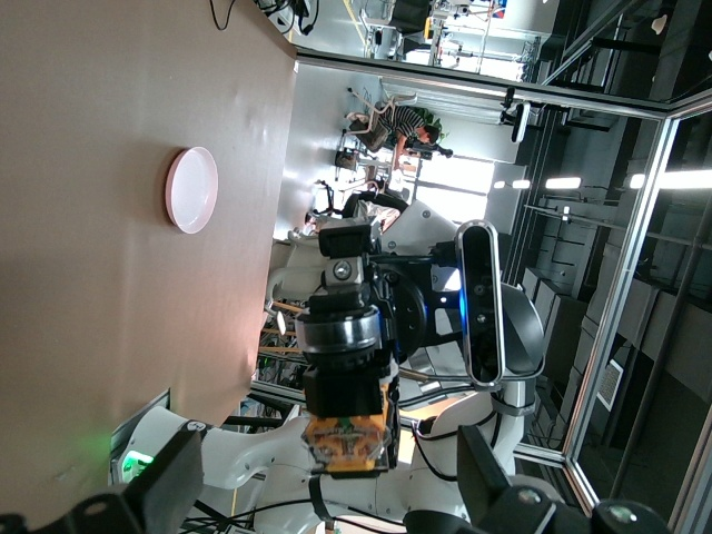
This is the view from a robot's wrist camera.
Can you tell how far pixel (26, 429) is from the camera? Round it. -> Pixel (26, 429) has a depth from the camera of 0.62 m.
Which is closer: pixel (474, 495), pixel (236, 194)? -> In this photo, of pixel (474, 495) and pixel (236, 194), the one closer to the camera is pixel (474, 495).
Looking at this photo, what's the depth of pixel (497, 294)? Round it. -> The estimated depth of pixel (497, 294) from the camera is 0.29 m.
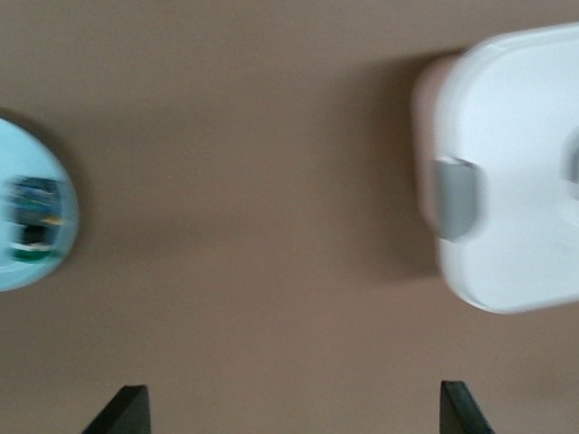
Can you tell how far pixel (174, 61) is from the camera? Round it. -> Pixel (174, 61) has a depth from the camera of 0.47 m.
Which is closer: pixel (337, 51), pixel (513, 373)? -> In this photo, of pixel (337, 51) and pixel (513, 373), the one closer to the camera is pixel (337, 51).
Looking at this photo, what's the depth of pixel (452, 302)? Round it. -> The estimated depth of pixel (452, 302) from the camera is 0.59 m.
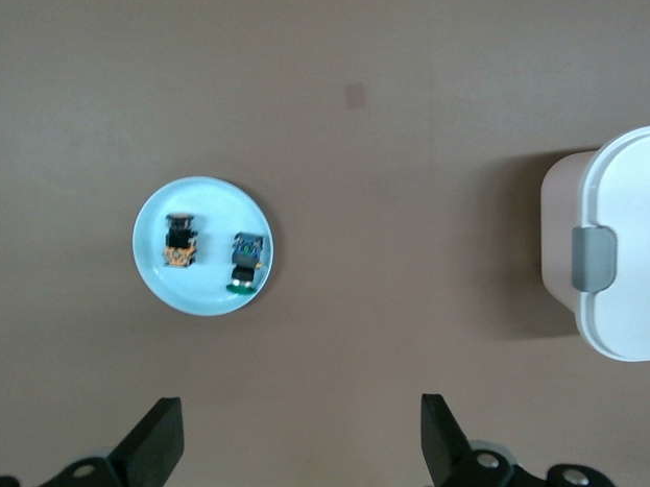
Can you tell how far pixel (433, 407) is from the camera? Round it. -> Pixel (433, 407) has a depth from the camera of 0.13 m.
Looking at this photo, what's the depth of pixel (529, 293)? Round it. -> The estimated depth of pixel (529, 293) from the camera is 0.55 m.
